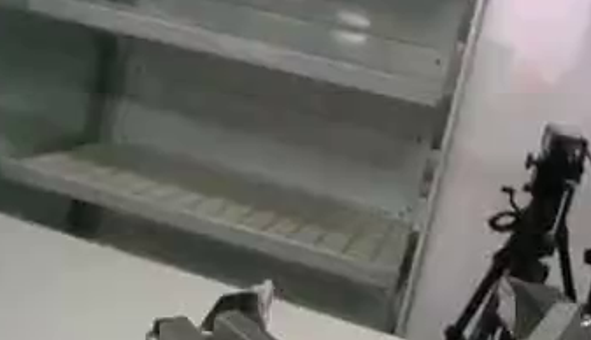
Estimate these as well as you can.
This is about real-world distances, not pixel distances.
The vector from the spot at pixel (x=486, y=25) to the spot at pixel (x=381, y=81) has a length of 0.53 m.
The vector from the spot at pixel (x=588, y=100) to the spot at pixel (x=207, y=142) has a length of 1.02 m.
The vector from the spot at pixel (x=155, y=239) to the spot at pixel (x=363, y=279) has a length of 0.73 m.
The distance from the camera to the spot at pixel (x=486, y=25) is 1.45 m.
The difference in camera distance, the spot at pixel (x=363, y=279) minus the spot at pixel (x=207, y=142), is -0.50 m.
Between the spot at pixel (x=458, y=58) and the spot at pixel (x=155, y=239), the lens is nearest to the spot at pixel (x=458, y=58).
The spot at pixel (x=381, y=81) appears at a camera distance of 1.09 m.
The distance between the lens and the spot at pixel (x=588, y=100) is 1.45 m.
